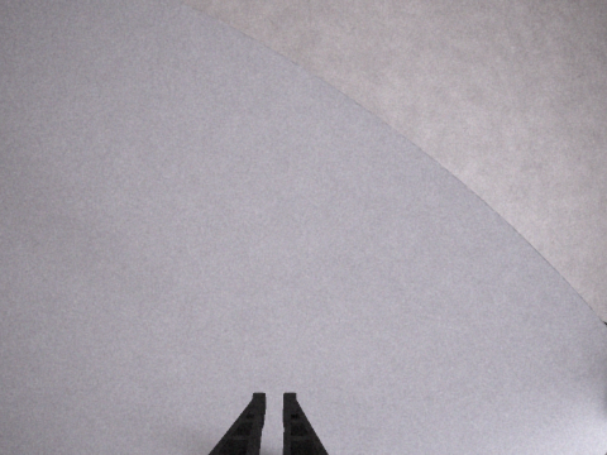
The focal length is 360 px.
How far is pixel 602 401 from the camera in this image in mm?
236

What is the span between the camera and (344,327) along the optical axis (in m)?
0.224

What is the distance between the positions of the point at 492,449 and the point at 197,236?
299 mm

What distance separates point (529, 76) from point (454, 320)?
0.997m

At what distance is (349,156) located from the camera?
21.4 centimetres

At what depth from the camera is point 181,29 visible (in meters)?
0.204

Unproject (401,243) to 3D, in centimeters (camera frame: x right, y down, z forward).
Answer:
(6.2, 1.0, 21.9)

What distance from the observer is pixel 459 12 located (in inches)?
32.91

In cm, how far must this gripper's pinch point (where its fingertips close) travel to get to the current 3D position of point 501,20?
115.6

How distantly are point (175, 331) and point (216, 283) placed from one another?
0.047 m

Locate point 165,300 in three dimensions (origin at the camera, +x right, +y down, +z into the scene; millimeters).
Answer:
(-92, 49, 222)

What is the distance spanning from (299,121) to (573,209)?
1.091 metres

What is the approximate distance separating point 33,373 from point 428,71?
1.009 meters

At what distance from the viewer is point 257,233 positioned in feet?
0.714

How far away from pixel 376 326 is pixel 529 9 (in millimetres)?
1189

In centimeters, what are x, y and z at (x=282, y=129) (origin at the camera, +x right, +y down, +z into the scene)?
(-1.2, -6.0, 21.2)

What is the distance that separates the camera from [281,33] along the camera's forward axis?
0.843 m

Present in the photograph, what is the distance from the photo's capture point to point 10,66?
0.203 m

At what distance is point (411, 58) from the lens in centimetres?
85.1
